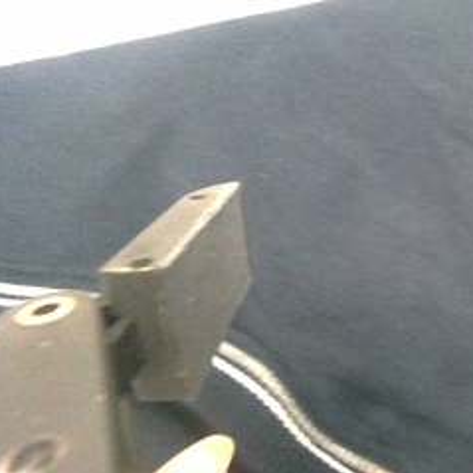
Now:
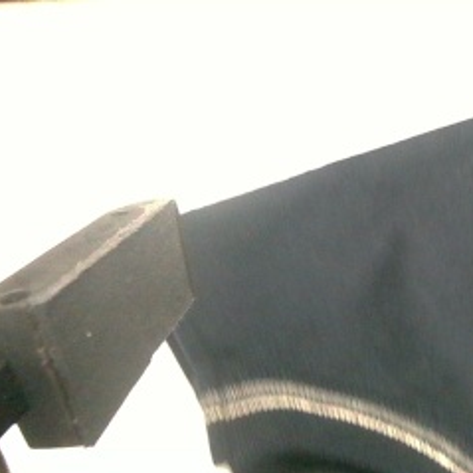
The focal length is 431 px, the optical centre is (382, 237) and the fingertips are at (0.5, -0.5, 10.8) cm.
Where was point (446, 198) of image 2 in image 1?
[231, 89]
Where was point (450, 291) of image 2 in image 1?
[222, 175]
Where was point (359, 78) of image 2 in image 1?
out of view
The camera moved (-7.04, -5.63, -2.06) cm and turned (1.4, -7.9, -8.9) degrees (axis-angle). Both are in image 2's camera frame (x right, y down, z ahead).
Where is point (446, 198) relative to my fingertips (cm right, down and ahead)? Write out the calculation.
In image 1: (231, 89)
Lens distortion: small
Without the rotation = (231, 89) rotated by (-1.4, 7.9, 8.9) degrees = (318, 89)
Parallax in x = 318 − 446 = -128 px
Pixels from centre = 318 − 382 = -64 px
Depth = (focal length × move right − pixels from centre × move ahead) / parallax = (431 × (-7.04) − (-64) × (-2.06)) / (-128) = (-3034.24 − 131.84) / (-128) = -3166.08 / (-128) = 24.7 cm
Right of the camera = (x − centre x) × depth / focal length = (446 − 382) × 24.7 / 431 = 3.7 cm
Down from the camera = (y − centre y) × depth / focal length = (198 − 237) × 24.7 / 431 = -2.2 cm
Offset = (right, down, depth) − fingertips = (3.7, -2.2, 24.7) − (0.5, -0.5, 10.8) = (3.2, -1.7, 13.9) cm
Would the fingertips close on that exact spot? no
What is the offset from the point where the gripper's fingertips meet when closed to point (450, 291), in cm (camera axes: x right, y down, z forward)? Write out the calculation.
In image 1: (222, 175)
Lens distortion: small
Without the rotation = (222, 175) rotated by (-1.4, 7.9, 8.9) degrees = (297, 169)
Parallax in x = 297 − 450 = -153 px
Pixels from centre = 297 − 382 = -85 px
Depth = (focal length × move right − pixels from centre × move ahead) / parallax = (431 × (-7.04) − (-85) × (-2.06)) / (-153) = (-3034.24 − 175.1) / (-153) = -3209.34 / (-153) = 21.0 cm
Right of the camera = (x − centre x) × depth / focal length = (450 − 382) × 21.0 / 431 = 3.3 cm
Down from the camera = (y − centre y) × depth / focal length = (291 − 237) × 21.0 / 431 = 2.6 cm
Offset = (right, down, depth) − fingertips = (3.3, 2.6, 21.0) − (0.5, -0.5, 10.8) = (2.8, 3.1, 10.2) cm
Would the fingertips close on that exact spot? no
